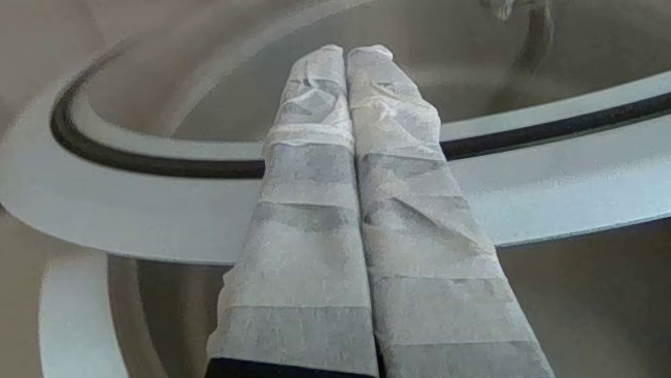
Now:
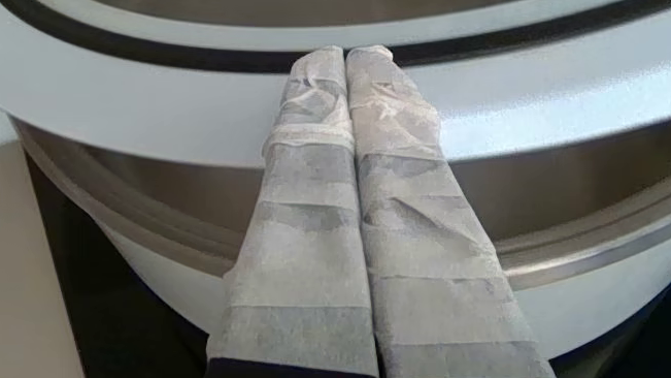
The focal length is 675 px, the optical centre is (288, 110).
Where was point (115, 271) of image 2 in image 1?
out of view
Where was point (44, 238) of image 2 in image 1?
out of view
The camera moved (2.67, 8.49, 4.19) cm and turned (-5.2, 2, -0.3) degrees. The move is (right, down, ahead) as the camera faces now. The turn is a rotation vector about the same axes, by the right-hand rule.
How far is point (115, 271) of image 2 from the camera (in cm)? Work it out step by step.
Same point in image 1: out of view, so can't triangulate
Depth ≈ 32.6 cm
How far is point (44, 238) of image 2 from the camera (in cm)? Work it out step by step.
Same point in image 1: out of view, so can't triangulate
Depth ≈ 34.7 cm
